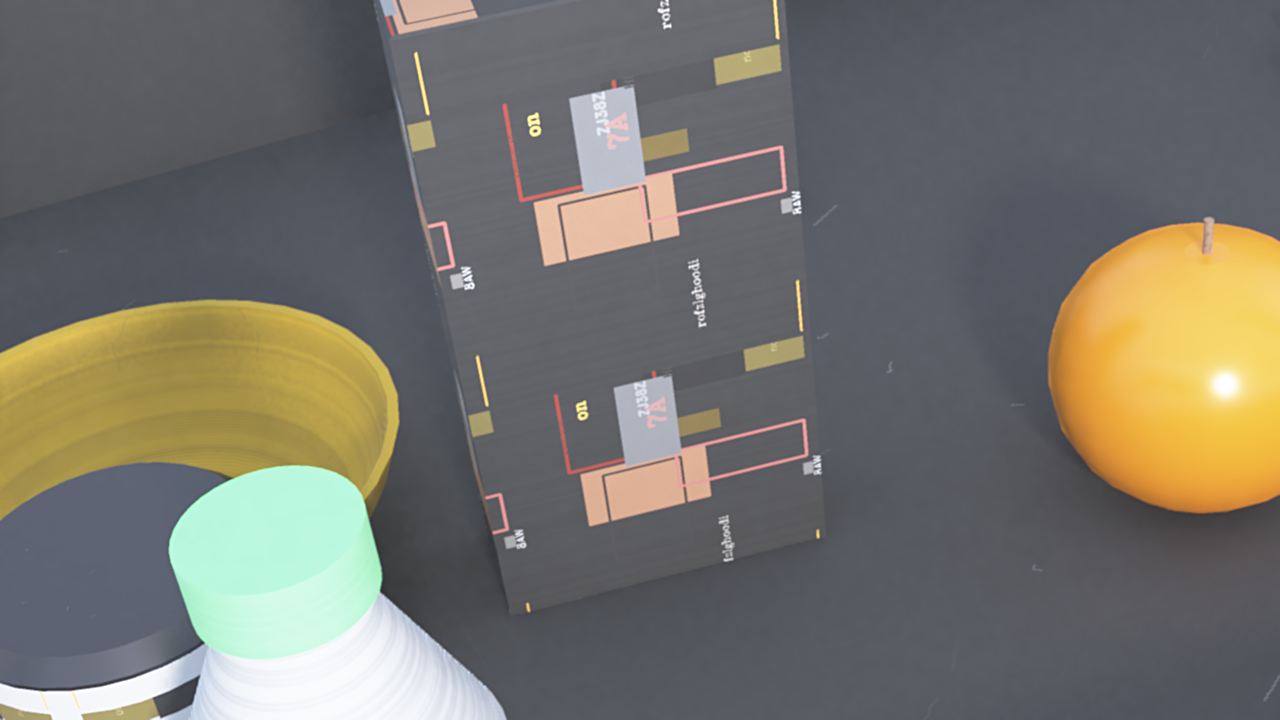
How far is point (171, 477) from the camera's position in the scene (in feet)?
1.294

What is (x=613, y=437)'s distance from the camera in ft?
1.646

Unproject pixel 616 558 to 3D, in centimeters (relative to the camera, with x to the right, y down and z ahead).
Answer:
(-0.7, 5.5, 52.5)

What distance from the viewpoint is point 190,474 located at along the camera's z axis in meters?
0.395

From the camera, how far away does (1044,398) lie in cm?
58.0

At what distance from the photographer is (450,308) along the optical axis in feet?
1.535

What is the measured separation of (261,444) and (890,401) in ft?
0.640

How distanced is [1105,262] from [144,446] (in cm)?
29.6

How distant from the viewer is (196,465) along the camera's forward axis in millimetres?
588

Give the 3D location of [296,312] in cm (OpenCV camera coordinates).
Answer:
(-10.5, -1.4, 57.8)

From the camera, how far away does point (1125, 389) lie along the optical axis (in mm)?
494

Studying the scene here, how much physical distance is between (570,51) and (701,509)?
0.145 metres

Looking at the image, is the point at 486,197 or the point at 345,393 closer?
the point at 486,197

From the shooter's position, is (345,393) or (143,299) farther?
(143,299)

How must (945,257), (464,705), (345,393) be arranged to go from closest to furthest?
1. (464,705)
2. (345,393)
3. (945,257)

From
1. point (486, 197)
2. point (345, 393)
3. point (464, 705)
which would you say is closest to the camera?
point (464, 705)

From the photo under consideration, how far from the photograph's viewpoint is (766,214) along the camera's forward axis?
47.5cm

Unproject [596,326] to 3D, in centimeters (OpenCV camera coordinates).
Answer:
(-1.1, -0.9, 48.1)

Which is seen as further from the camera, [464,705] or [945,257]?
[945,257]

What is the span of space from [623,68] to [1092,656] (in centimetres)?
19.4

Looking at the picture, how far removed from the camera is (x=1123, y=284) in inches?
19.80

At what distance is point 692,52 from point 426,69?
63 millimetres

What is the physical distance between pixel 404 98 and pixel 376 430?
0.455 ft
